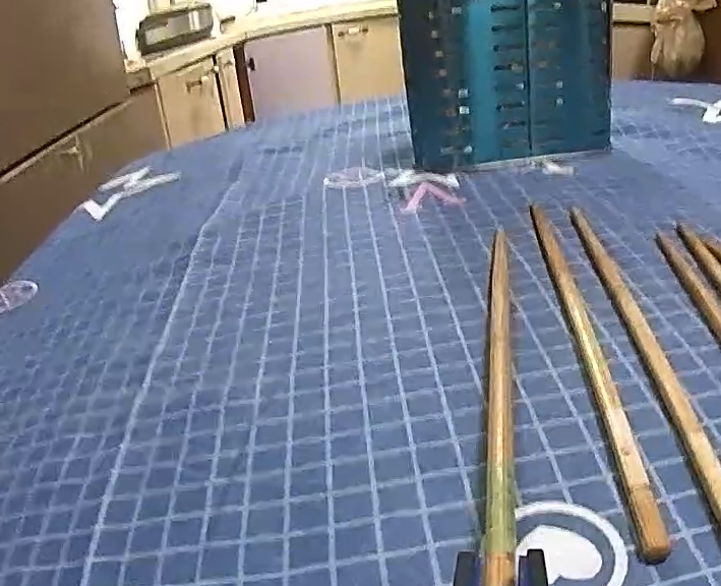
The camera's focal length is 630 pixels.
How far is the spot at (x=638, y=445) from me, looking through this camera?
approximately 0.159 metres
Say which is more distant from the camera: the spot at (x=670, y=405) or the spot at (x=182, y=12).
the spot at (x=182, y=12)
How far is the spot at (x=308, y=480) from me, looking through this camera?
approximately 0.174 metres
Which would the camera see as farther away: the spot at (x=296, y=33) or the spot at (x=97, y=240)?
the spot at (x=296, y=33)
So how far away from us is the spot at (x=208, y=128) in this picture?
approximately 1.929 metres
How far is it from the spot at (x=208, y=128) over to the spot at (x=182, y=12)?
approximately 1.171 metres
